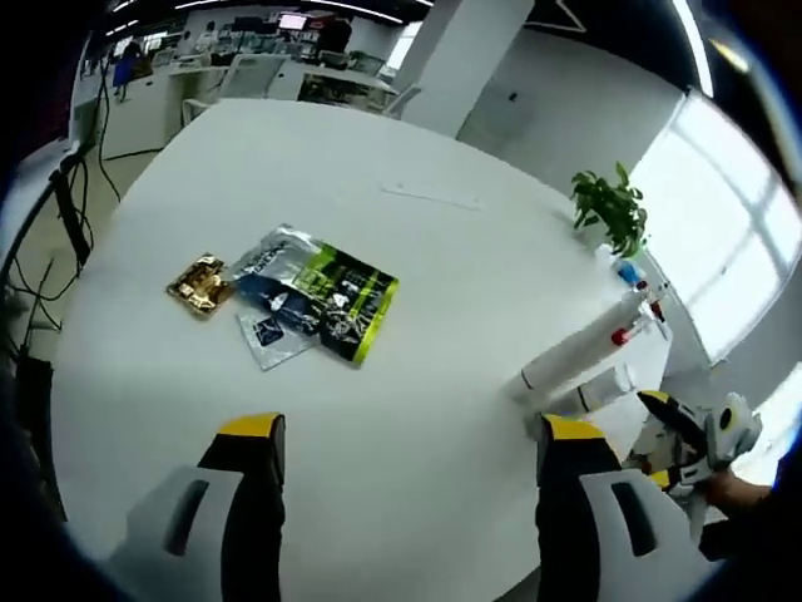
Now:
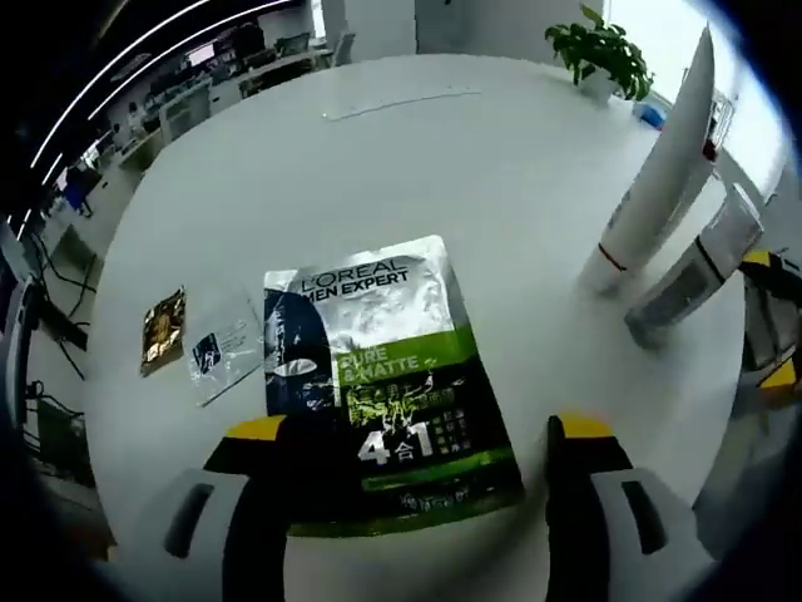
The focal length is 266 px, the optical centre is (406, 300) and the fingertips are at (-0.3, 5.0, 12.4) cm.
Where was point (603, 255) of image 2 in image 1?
[522, 377]
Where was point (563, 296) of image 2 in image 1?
[486, 394]
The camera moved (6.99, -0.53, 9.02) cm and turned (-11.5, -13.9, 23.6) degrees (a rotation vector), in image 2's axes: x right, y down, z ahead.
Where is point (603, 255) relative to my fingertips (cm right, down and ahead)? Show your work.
Match in image 1: (522, 377)
Lens distortion: too large to triangulate
Depth ≈ 13.0 cm
Right of the camera ≈ 12.2 cm
Down from the camera ≈ -2.8 cm
Offset = (right, down, depth) - fingertips = (12.2, -2.8, 13.0) - (-0.3, 5.0, 12.4) = (12.5, -7.8, 0.6) cm
Between the fingers? no
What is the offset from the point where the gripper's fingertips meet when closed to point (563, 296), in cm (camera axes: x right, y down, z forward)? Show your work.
Match in image 1: (486, 394)
Lens distortion: too large to triangulate
Depth ≈ 14.3 cm
Right of the camera ≈ 9.6 cm
Down from the camera ≈ -0.3 cm
Offset = (right, down, depth) - fingertips = (9.6, -0.3, 14.3) - (-0.3, 5.0, 12.4) = (9.9, -5.3, 1.9) cm
Between the fingers? no
